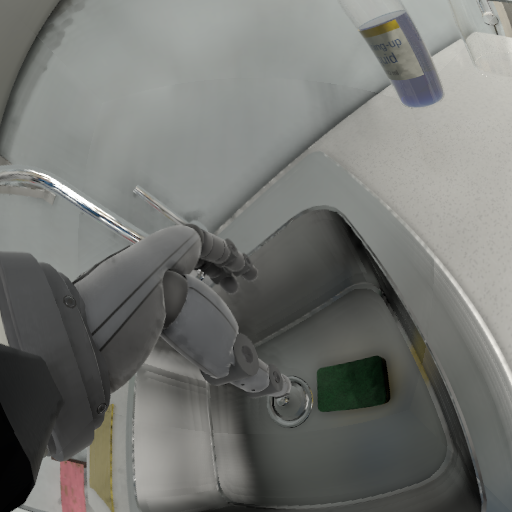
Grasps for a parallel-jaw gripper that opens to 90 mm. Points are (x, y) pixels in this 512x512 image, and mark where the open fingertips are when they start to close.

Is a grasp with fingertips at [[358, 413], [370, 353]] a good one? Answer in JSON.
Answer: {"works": true}

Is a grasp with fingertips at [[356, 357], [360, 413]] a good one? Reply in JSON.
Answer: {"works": true}

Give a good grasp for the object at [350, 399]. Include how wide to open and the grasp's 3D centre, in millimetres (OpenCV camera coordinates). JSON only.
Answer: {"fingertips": [[352, 356], [357, 415]], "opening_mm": 86, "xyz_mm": [135, 176, 253]}

